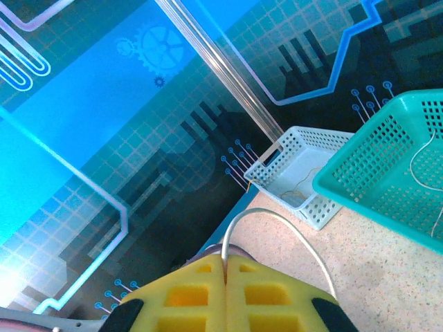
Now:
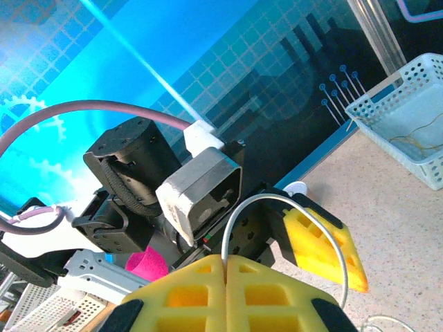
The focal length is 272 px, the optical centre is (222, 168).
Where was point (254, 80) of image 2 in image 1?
[161, 158]
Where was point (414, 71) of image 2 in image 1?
[289, 140]
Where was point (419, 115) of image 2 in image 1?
[300, 172]
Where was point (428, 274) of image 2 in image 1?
hidden
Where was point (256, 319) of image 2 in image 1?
on the gripper
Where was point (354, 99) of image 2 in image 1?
[250, 166]
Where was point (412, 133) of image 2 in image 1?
[296, 187]
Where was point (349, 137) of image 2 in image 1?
[253, 199]
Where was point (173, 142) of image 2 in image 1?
[85, 225]
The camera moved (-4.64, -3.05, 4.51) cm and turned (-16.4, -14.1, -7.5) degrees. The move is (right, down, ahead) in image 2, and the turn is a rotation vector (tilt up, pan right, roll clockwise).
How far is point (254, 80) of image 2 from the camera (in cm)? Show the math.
Same point in image 1: (161, 158)
Lens distortion: small
With the camera's turn undone = (161, 158) rotated by (16.4, 14.1, 7.5) degrees = (235, 74)
Shift in x = 235 − 254 = -19 px
Pixels from centre = 235 − 222 = 13 px
Depth = (focal length × move right − pixels from centre × move ahead) / shift = (272 × (-4.64) − 13 × 4.51) / (-19) = (-1262.08 − 58.63) / (-19) = -1320.71 / (-19) = 69.5 cm
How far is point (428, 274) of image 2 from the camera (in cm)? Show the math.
Same point in image 1: hidden, so can't triangulate
Depth by eye ≈ 38.8 cm
